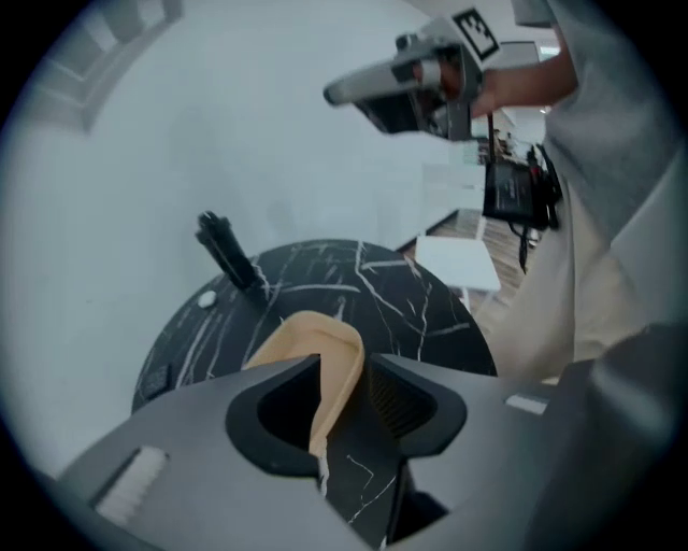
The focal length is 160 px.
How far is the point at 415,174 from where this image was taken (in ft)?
3.638

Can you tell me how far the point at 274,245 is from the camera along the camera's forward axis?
82.9 centimetres

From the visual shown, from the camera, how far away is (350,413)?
158 mm

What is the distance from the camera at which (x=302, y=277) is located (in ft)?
1.267

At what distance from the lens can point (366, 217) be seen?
106.6cm

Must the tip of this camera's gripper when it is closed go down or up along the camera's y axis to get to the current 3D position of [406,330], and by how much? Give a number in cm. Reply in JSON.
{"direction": "down", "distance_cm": 2.9}

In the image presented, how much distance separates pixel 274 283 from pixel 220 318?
0.528 ft

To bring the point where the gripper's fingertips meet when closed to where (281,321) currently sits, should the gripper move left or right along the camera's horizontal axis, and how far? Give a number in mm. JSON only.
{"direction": "left", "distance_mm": 128}

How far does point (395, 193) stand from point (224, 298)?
120.7 cm

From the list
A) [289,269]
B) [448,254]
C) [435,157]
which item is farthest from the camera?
[435,157]

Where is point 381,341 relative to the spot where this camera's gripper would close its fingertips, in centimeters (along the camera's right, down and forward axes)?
(4.6, 4.3, 11.1)

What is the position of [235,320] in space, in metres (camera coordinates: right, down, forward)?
(-0.242, 0.101, 0.319)

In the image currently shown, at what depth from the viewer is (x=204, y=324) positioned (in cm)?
32.7

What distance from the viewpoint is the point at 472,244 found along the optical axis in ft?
2.501

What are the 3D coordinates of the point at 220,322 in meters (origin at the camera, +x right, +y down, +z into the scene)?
(-0.290, 0.112, 0.322)

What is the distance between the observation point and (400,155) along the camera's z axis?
3.136 feet

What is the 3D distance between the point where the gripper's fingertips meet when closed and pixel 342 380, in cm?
10.8

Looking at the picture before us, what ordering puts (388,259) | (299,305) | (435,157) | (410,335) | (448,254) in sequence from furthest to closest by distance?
(435,157), (448,254), (388,259), (299,305), (410,335)

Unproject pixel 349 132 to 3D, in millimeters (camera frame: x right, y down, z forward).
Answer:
(33, -779, 718)

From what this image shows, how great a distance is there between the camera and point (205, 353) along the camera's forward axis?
259 millimetres

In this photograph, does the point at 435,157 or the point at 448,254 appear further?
the point at 435,157

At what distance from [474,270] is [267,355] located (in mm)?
841

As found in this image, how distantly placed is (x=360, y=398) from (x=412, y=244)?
156.2cm

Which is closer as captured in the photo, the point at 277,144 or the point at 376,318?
the point at 376,318

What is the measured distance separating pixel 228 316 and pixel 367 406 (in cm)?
35.1

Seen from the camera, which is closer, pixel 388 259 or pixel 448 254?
pixel 388 259

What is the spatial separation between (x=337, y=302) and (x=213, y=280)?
50.1cm
